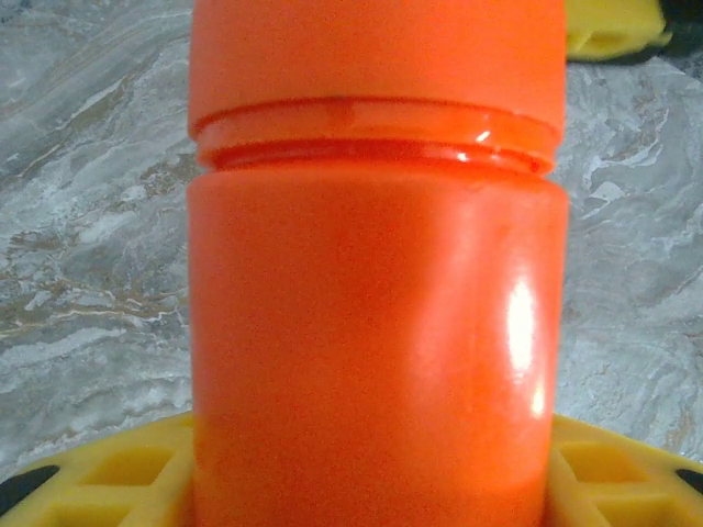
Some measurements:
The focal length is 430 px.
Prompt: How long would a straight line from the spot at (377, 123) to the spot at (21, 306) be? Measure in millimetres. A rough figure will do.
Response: ~311 mm

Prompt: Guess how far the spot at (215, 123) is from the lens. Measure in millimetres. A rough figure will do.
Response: ~57 mm

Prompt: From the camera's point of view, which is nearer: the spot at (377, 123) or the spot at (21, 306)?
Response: The spot at (377, 123)

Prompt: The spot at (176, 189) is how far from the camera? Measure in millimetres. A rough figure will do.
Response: ~320 mm

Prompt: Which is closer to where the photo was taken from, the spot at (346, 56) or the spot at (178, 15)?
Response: The spot at (346, 56)

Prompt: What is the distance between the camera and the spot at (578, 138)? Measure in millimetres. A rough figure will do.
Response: ~416 mm

